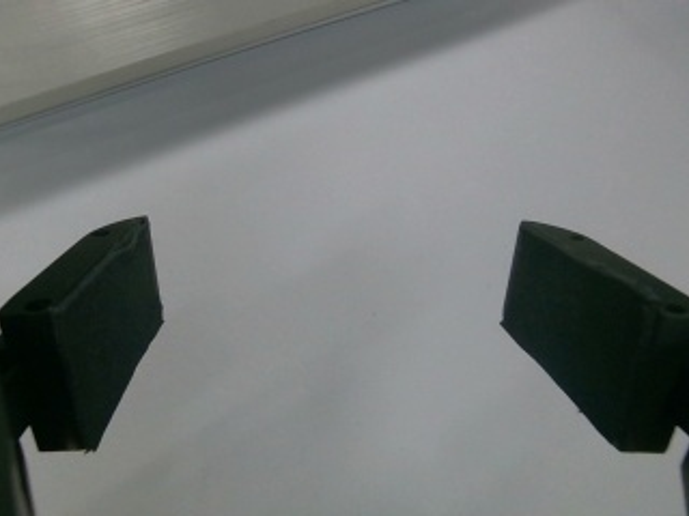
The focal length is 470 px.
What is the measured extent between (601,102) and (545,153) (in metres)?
0.061

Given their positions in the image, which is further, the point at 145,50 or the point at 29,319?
the point at 145,50

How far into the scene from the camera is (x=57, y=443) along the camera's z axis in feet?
0.239

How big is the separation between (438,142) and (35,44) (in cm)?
20.5

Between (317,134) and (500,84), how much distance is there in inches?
4.56

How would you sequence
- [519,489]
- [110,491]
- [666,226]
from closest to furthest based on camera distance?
[110,491]
[519,489]
[666,226]

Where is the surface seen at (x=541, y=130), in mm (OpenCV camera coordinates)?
(106, -69, 263)

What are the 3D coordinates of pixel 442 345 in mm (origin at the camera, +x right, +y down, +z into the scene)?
(39, 35, 194)

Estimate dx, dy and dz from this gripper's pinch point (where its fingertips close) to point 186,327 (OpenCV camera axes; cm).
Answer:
(-5.6, 3.2, 6.9)

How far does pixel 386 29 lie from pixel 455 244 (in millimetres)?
146

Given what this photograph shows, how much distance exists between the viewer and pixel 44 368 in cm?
6.8

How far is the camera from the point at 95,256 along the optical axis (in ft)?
0.268

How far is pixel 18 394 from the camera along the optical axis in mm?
68

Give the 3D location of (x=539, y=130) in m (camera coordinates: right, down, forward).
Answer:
(0.104, -0.069, 0.262)

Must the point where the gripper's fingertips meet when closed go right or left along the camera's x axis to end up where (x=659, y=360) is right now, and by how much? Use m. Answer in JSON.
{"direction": "right", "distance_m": 0.054}

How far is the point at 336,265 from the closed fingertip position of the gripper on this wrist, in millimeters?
94

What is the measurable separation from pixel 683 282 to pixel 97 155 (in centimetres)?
27.8

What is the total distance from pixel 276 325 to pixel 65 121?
14.2 cm

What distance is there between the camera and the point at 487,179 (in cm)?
24.0

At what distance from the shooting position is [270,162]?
0.220 m

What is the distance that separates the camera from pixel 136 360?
0.301ft

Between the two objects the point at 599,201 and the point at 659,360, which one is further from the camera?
the point at 599,201

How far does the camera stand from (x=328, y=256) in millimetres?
203

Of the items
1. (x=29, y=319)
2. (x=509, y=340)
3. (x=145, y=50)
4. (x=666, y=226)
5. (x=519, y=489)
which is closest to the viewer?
(x=29, y=319)

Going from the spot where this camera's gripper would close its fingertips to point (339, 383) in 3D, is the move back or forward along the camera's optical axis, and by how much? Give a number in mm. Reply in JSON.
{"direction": "forward", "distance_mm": 71}

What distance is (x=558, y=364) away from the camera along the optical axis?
0.314ft

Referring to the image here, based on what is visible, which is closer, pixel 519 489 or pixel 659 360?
pixel 659 360
